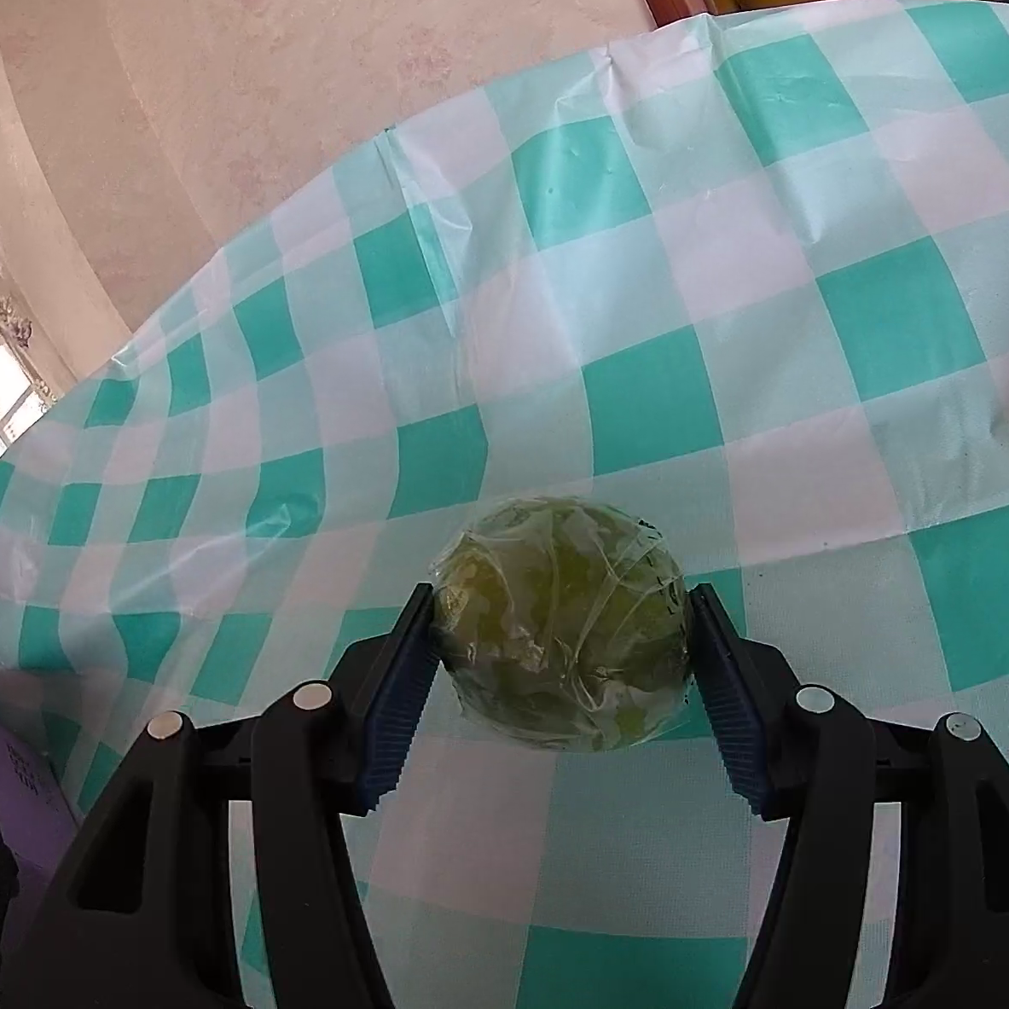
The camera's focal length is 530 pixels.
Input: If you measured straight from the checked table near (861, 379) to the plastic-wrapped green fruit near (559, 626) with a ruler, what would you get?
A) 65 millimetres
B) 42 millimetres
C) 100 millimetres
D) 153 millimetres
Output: D) 153 millimetres
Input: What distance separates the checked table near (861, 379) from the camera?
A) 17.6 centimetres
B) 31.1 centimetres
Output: A) 17.6 centimetres
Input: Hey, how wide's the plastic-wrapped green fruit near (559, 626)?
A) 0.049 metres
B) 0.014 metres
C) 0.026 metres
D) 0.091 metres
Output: A) 0.049 metres
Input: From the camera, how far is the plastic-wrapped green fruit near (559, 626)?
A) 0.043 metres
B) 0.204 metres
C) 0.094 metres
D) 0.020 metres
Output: C) 0.094 metres
